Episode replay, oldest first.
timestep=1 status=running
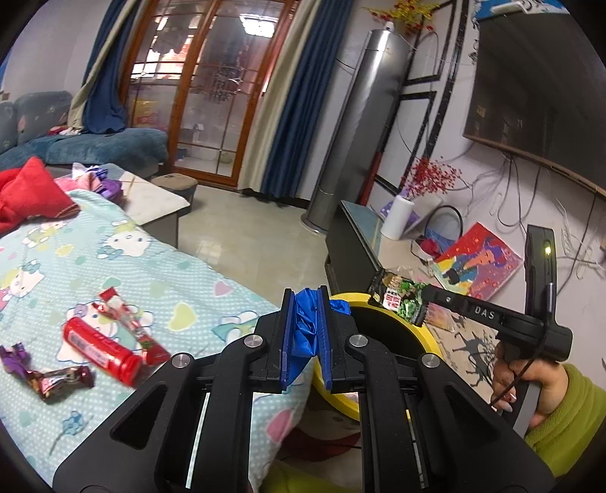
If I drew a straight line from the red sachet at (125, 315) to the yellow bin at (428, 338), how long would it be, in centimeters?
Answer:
49.4 cm.
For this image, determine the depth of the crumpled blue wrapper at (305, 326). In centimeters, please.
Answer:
10.7 cm.
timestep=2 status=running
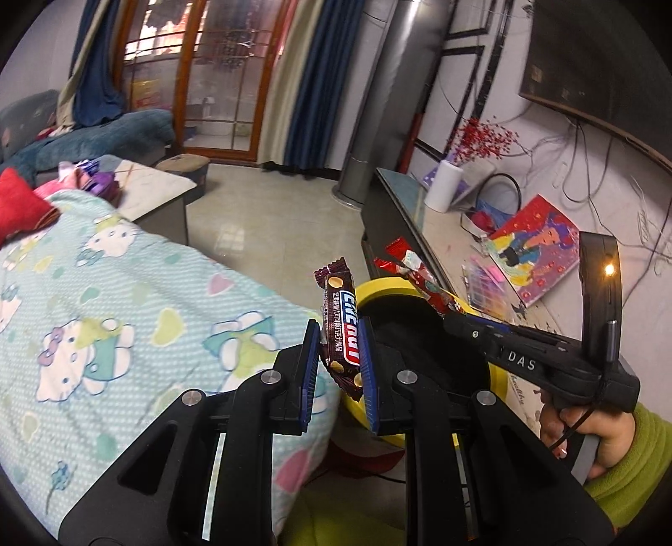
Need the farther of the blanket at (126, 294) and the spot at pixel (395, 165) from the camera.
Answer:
The spot at pixel (395, 165).
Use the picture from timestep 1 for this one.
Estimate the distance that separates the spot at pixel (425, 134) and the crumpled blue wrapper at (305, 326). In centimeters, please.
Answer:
154.3 cm.
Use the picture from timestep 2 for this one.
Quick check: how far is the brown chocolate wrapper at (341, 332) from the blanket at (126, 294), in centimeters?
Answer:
22.5 cm.
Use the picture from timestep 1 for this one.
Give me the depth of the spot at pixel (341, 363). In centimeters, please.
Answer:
6.8 cm.
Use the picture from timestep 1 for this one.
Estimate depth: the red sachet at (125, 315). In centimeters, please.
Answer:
18.4 cm.
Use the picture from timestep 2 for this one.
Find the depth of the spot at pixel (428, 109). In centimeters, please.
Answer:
148.9 cm.
